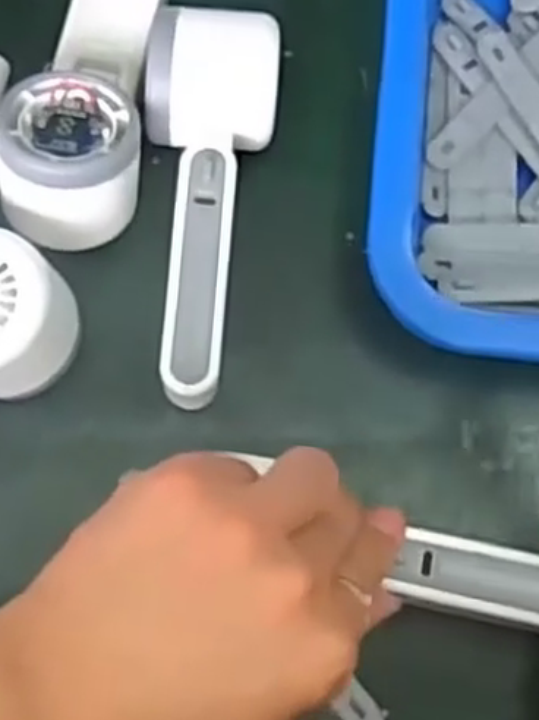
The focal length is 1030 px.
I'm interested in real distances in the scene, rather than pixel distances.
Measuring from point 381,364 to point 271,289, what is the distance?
5.6 cm

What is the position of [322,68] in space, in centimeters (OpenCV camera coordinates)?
(2.5, -13.7, 47.5)

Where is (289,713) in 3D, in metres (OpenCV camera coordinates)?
(0.005, 0.095, 0.290)

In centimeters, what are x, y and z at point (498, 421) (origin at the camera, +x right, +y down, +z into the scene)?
(9.4, 2.4, 43.3)

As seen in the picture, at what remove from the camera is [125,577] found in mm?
287

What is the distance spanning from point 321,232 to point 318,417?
3.26 inches

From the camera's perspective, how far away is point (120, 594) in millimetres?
286

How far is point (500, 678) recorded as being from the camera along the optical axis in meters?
0.41

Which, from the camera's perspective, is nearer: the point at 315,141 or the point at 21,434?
the point at 21,434

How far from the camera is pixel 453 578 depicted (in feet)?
1.23

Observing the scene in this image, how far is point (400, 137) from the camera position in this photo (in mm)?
429

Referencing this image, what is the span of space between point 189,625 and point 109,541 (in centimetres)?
3.3

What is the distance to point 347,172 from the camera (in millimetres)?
461

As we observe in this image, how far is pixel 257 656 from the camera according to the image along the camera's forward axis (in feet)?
0.93

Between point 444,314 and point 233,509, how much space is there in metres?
0.15

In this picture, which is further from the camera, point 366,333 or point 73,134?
point 366,333

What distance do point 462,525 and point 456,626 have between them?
39 millimetres

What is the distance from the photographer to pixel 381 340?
443 millimetres

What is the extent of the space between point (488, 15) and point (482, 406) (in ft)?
0.60

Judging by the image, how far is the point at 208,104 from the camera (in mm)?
416
